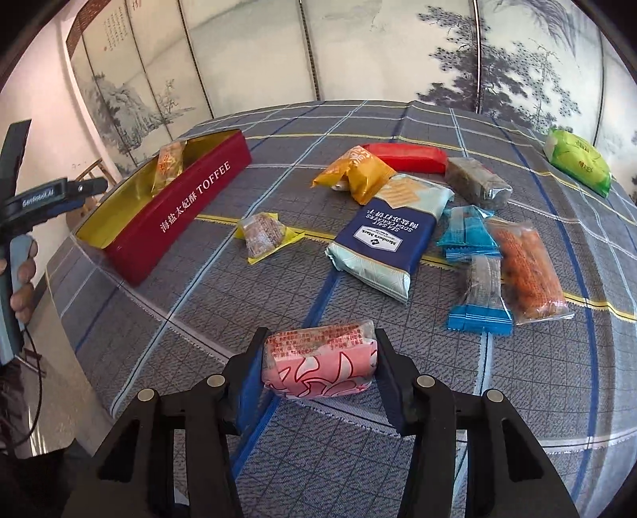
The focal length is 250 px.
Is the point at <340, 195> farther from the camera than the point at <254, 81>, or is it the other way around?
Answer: the point at <254, 81>
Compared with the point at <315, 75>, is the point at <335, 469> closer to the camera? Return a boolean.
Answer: true
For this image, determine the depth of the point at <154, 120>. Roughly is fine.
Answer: 39 inches
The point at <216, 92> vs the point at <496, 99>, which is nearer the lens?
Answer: the point at <496, 99>
